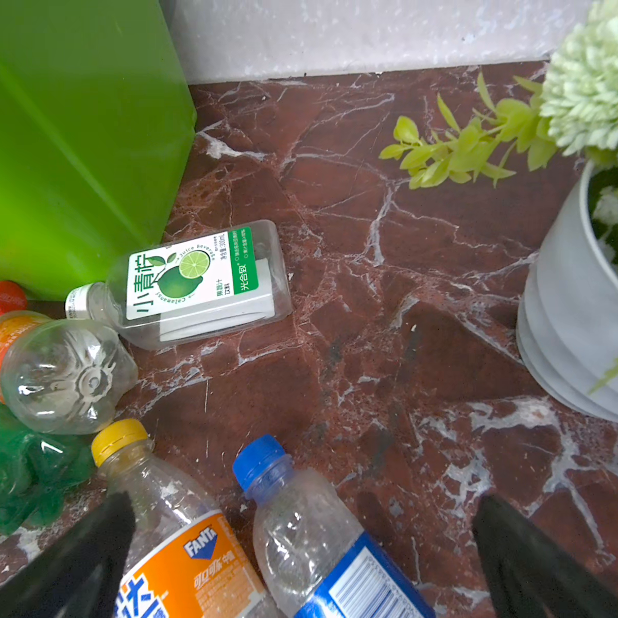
In the camera image, is it false that the orange-labelled bottle seen at <186, 562> isn't on the blue-labelled bottle seen at <326, 551>'s right? no
To slide the blue-labelled bottle seen at <326, 551> horizontally in the image until it touches the orange-labelled bottle seen at <186, 562>, which way does the blue-labelled bottle seen at <326, 551> move, left or right? left
